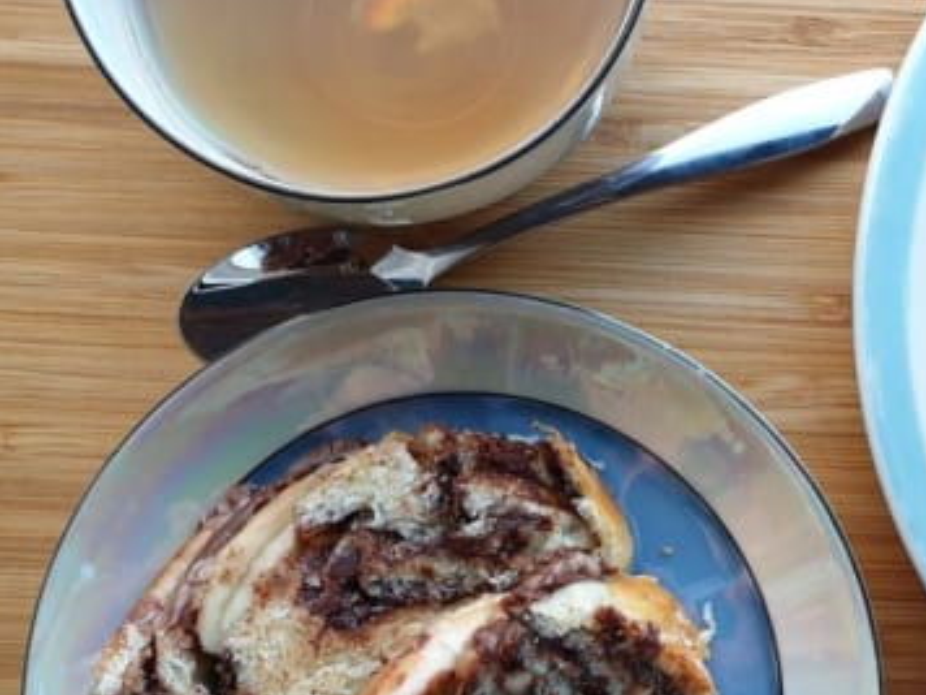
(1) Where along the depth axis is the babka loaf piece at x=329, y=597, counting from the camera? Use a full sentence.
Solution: The babka loaf piece at x=329, y=597 appears at a camera distance of 18.1 inches.
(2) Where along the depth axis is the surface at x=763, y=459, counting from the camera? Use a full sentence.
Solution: The surface at x=763, y=459 appears at a camera distance of 18.5 inches.
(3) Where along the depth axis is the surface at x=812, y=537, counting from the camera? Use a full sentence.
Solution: The surface at x=812, y=537 appears at a camera distance of 18.5 inches.
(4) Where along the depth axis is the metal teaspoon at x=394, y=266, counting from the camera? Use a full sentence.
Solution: The metal teaspoon at x=394, y=266 appears at a camera distance of 18.8 inches.
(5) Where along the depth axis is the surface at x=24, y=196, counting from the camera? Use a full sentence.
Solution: The surface at x=24, y=196 appears at a camera distance of 19.1 inches.
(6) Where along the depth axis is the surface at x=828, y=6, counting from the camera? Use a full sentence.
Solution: The surface at x=828, y=6 appears at a camera distance of 19.2 inches.
